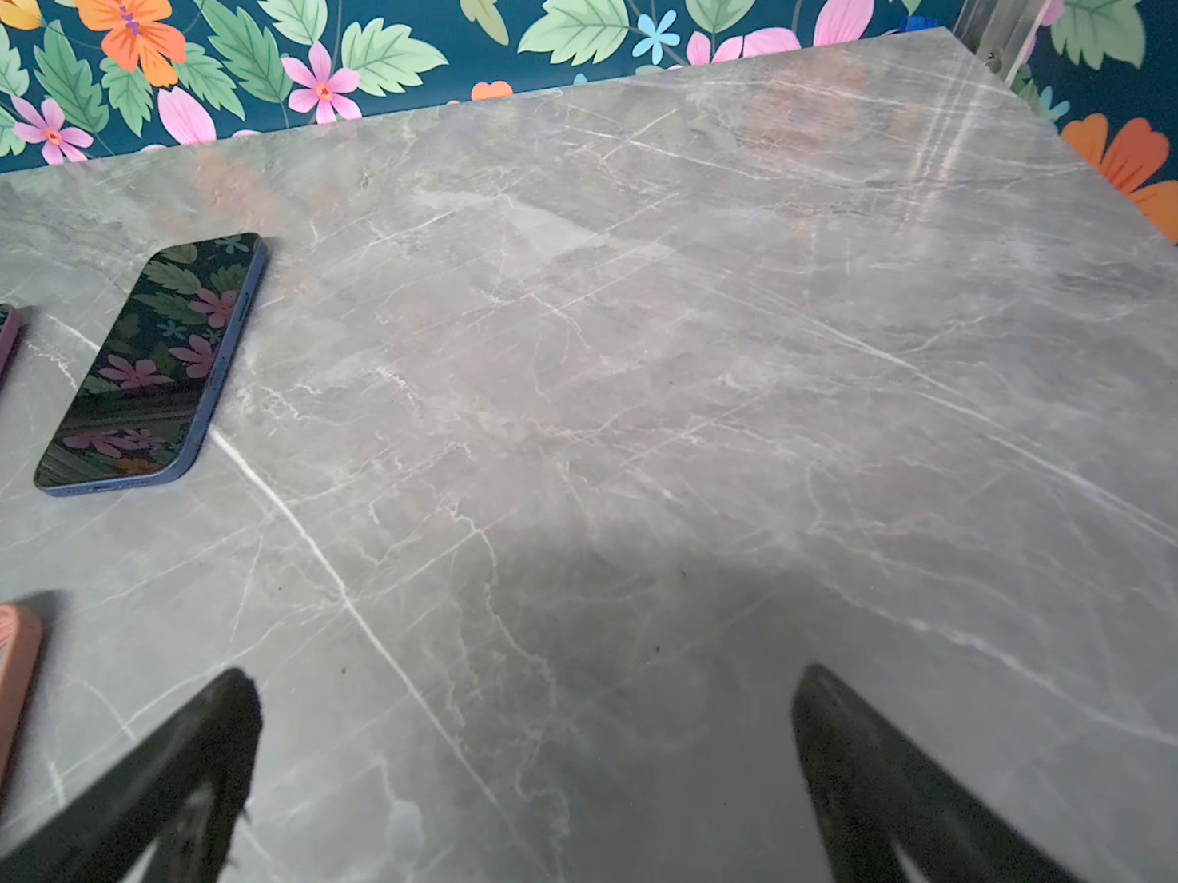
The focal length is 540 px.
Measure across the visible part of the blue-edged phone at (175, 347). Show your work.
True span ≈ 14.6 cm
Opposite edges: (101, 489), (235, 235)
Span in pixels = √((235 - 101)² + (489 - 235)²) = 287 px
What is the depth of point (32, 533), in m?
0.220
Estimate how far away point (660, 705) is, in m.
0.152
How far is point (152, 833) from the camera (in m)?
0.066
